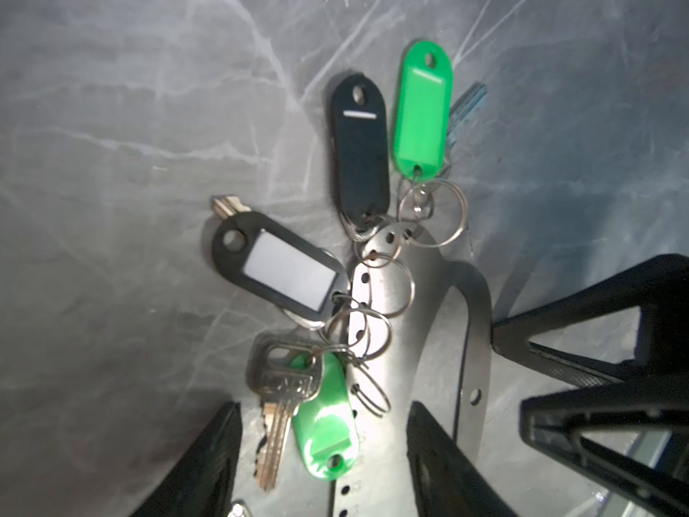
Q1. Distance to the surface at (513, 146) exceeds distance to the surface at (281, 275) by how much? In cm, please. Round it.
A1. 5 centimeters

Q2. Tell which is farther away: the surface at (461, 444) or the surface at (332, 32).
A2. the surface at (461, 444)

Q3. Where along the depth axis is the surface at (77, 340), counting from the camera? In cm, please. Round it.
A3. 7 centimeters

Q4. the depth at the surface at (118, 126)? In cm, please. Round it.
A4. 7 centimeters

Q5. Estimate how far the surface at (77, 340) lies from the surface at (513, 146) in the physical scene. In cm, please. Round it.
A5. 18 centimeters

